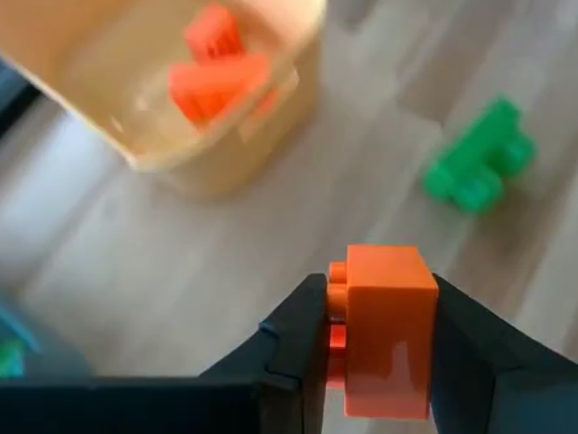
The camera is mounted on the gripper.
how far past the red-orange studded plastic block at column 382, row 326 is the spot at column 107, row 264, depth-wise Something like 19.5 cm.
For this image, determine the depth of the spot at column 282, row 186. It's roughly 27.6 cm from the lens.
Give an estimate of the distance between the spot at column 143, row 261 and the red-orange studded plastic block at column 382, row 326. Straight line: 22.0 cm.
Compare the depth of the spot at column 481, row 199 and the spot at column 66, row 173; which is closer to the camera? The spot at column 481, row 199 is in front.
